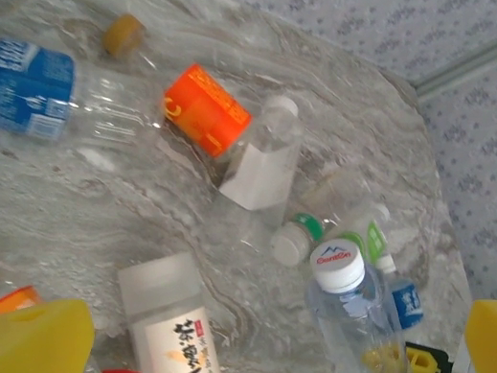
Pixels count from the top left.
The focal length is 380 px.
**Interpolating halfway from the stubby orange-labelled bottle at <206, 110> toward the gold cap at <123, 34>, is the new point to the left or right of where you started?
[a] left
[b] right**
[a]

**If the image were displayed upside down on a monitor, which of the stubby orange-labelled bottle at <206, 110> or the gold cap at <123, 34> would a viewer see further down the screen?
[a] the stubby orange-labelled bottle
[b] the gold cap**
[b]

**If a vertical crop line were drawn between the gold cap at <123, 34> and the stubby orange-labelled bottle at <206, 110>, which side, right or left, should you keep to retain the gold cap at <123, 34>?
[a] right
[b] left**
[b]

